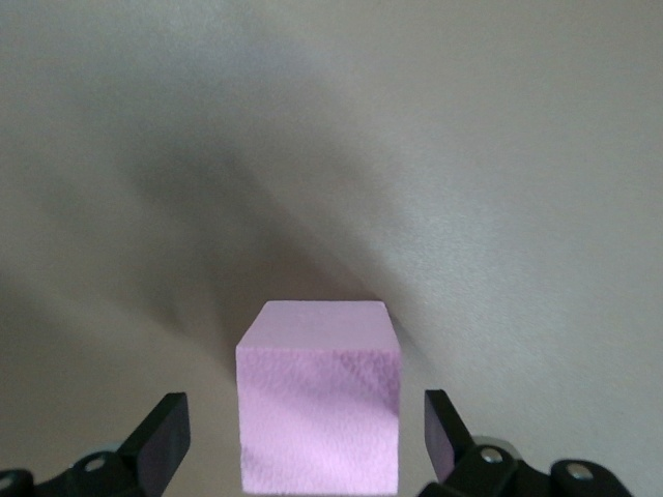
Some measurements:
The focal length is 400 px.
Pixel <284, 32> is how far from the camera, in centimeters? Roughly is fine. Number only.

18

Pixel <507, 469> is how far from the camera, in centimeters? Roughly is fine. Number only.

10

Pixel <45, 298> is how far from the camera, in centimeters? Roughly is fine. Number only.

20

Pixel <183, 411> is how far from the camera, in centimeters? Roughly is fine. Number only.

14

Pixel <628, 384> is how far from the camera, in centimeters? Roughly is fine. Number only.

20

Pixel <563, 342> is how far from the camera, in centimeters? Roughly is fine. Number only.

20

